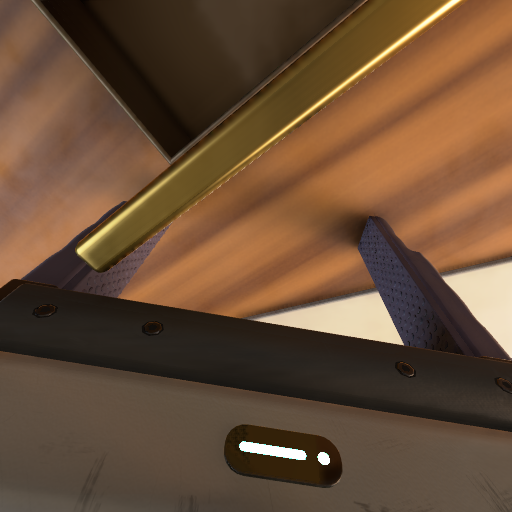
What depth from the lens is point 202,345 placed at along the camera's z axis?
0.070 meters

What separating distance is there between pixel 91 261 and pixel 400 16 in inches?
2.59

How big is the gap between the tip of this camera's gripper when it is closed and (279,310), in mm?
75

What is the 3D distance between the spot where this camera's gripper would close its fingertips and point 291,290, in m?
0.060

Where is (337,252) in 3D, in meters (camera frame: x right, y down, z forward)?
(0.055, -0.002, 0.216)

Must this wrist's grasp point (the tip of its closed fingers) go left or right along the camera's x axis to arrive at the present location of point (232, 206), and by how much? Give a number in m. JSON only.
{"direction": "left", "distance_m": 0.025}

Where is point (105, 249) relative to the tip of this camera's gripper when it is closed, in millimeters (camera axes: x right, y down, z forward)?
(-39, 24, -143)

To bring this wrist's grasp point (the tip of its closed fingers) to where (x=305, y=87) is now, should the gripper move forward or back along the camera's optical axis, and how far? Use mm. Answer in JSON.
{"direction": "back", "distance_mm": 159}

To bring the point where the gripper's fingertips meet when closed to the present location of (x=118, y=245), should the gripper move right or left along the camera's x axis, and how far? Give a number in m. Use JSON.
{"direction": "left", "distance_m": 0.036}

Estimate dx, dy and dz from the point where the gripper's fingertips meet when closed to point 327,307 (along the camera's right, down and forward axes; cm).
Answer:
(4.2, 6.3, 2.5)

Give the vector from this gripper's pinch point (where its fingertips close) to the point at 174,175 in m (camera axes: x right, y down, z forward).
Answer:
(-0.024, 0.012, -0.151)

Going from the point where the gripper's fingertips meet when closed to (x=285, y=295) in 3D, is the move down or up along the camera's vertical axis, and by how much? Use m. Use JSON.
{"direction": "down", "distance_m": 0.055}

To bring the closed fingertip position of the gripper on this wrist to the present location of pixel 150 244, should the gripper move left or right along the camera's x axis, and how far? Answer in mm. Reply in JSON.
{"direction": "left", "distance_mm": 63}

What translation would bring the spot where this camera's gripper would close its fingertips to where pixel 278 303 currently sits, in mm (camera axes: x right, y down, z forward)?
(7, 61, 33)

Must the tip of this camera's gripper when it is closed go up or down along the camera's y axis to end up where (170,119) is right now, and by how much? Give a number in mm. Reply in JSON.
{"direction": "up", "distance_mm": 48}

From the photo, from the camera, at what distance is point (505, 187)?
0.188m

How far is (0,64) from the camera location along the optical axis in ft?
0.570

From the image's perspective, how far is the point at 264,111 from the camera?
0.049 m
